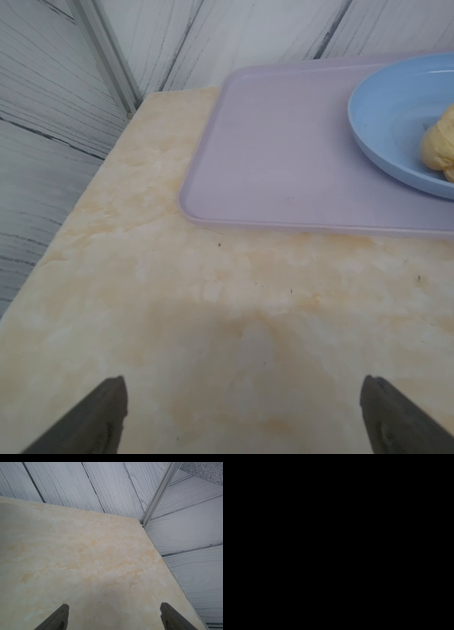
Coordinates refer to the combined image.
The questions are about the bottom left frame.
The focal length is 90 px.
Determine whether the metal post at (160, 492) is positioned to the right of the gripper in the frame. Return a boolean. True
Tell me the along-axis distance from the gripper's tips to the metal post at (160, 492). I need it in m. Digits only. 0.375
